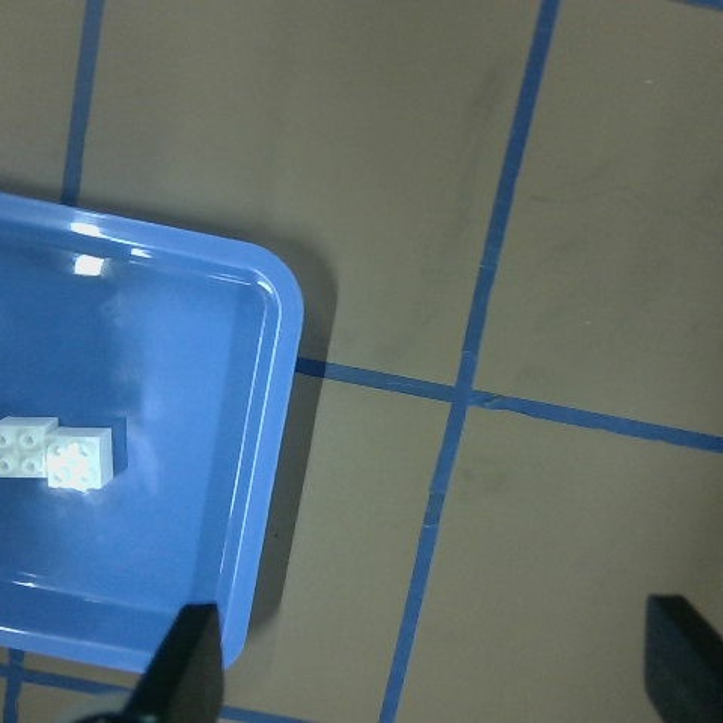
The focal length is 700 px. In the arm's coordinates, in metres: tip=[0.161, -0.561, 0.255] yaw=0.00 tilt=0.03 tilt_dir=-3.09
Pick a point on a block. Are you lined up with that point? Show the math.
Block: at (17, 437)
Where the gripper would land: (411, 409)
Error right in the picture ≈ -0.229 m
Error up in the picture ≈ -0.009 m
Picture right, in the arm's axes = (cos(yaw), sin(yaw)) = (cos(0.00), sin(0.00)) = (1.000, 0.000)
Picture up, in the arm's axes = (-sin(yaw), cos(yaw)) = (0.000, 1.000)
Move = error right × picture right + error up × picture up = -0.229 × (1.000, 0.000) + (-0.009) × (0.000, 1.000) = (-0.229, -0.009) m
Goal = tip + move = (0.161, -0.561) + (-0.229, -0.009) = (-0.068, -0.570) m
Distance to move = √((-0.229)² + (-0.009)²) = 0.229 m
Lined up (within 0.02 m)? 0.229 ≥ 0.02, so no
